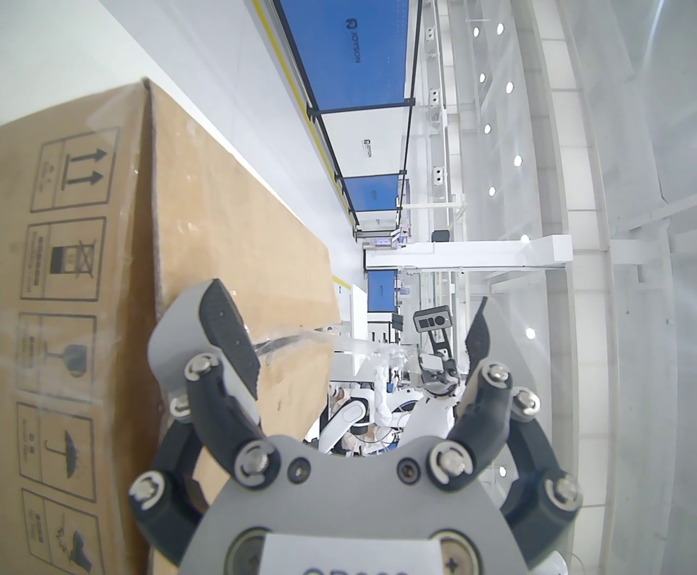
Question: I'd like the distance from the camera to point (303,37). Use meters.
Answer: 1.96 meters.

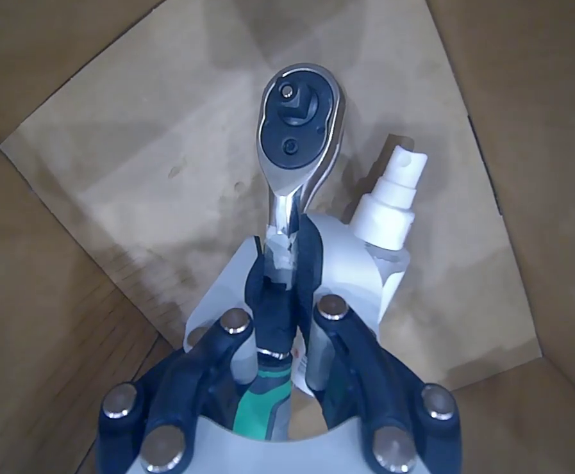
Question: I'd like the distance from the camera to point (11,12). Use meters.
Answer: 0.08 meters.

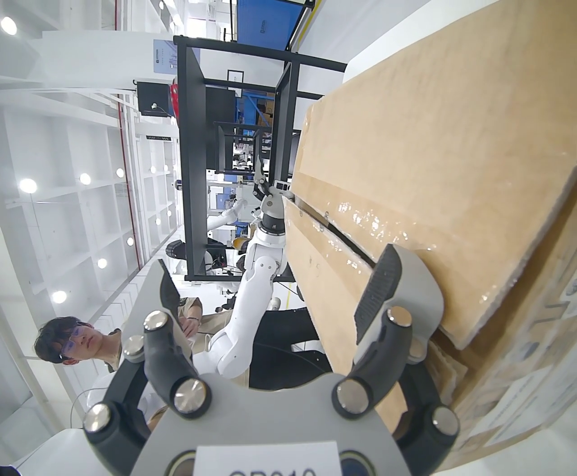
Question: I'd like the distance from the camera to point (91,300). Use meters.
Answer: 3.96 meters.

